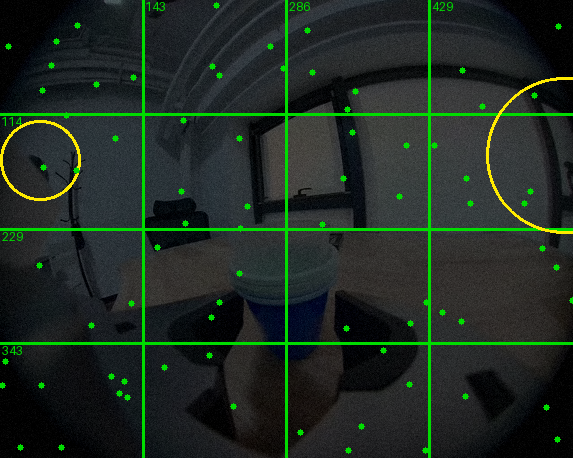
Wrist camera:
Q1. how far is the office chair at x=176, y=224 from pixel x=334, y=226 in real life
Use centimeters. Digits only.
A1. 119.8

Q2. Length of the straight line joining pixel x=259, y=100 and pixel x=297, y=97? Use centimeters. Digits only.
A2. 32.1

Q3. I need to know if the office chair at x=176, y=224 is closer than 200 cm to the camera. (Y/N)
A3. Y

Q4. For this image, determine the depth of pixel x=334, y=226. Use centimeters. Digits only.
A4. 93.7

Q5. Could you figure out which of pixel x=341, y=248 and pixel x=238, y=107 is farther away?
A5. pixel x=238, y=107

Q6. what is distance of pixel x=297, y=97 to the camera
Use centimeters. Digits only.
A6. 88.1

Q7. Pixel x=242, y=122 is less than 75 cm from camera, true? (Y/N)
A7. N

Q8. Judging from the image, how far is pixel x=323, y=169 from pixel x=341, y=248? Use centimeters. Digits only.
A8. 76.0

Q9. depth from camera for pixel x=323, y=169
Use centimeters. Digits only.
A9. 94.0

